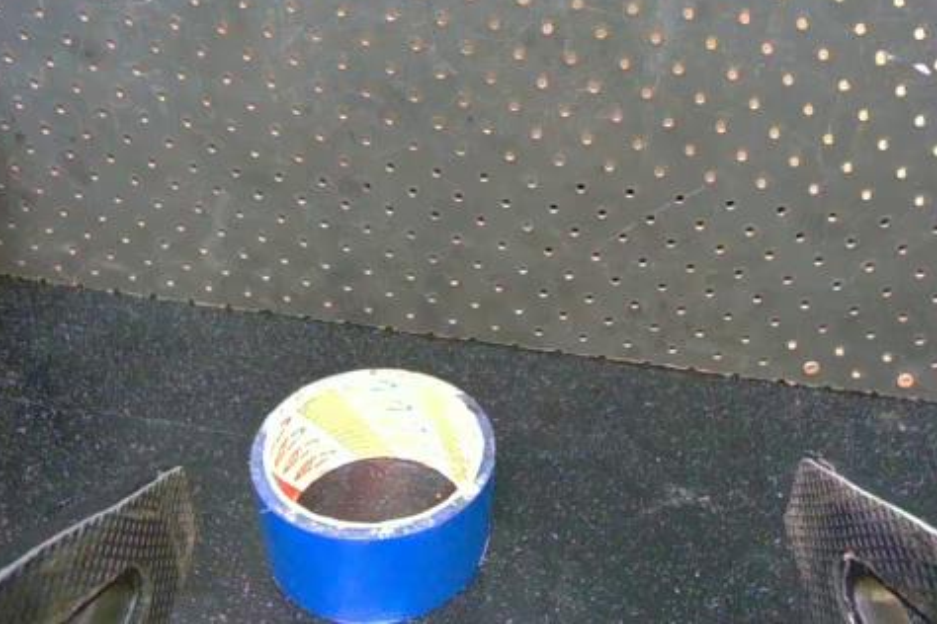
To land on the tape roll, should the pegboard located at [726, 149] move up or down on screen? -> down
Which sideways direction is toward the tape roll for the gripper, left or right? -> left
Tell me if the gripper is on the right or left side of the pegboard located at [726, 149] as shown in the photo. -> left
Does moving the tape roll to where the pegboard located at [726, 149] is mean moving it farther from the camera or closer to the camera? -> farther
